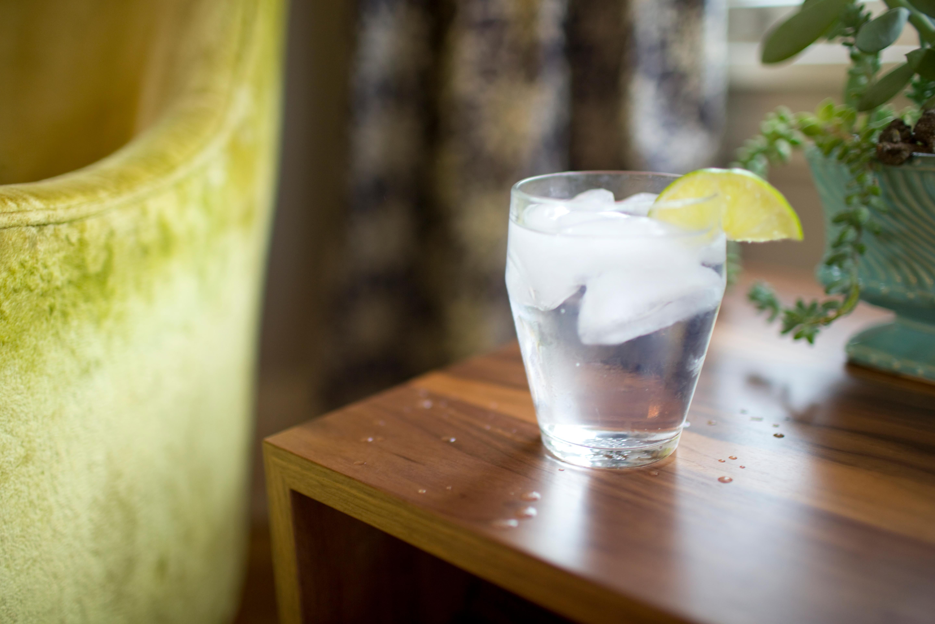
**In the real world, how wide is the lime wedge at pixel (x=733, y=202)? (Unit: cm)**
2.4

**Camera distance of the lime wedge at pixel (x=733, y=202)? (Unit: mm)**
356

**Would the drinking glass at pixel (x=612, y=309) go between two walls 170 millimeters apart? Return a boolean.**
True

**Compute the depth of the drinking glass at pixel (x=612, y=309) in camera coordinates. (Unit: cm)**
33.1

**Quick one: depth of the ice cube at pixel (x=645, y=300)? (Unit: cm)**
33.1

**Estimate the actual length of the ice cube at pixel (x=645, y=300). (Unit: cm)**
5.0

